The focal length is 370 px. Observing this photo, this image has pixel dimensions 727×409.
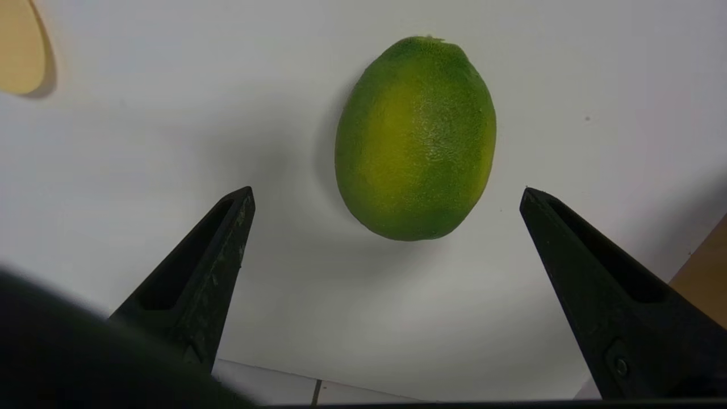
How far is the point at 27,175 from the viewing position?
0.811ft

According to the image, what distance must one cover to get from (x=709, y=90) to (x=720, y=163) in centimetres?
3.9

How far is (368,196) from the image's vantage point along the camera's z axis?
14.6 centimetres

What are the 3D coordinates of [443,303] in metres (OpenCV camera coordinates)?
(0.055, 0.066, 0.250)

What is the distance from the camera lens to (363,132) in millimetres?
138

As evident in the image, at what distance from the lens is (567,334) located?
248mm

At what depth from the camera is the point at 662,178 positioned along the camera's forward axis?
18.1 cm

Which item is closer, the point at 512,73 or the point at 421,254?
the point at 512,73

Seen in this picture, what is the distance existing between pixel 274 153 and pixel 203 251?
4.92 inches

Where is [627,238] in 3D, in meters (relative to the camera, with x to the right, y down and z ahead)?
(0.148, 0.018, 0.202)

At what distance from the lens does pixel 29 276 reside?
0.308 meters

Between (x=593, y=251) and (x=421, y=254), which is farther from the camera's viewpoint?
(x=421, y=254)

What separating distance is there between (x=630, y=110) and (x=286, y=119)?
16.7cm

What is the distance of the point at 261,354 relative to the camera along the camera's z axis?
0.317 metres

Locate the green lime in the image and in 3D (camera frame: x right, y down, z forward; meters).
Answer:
(416,136), at (0.019, -0.025, 0.129)

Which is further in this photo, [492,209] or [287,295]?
[287,295]

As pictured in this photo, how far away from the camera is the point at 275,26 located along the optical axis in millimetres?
172

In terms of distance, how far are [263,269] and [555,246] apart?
0.665 ft
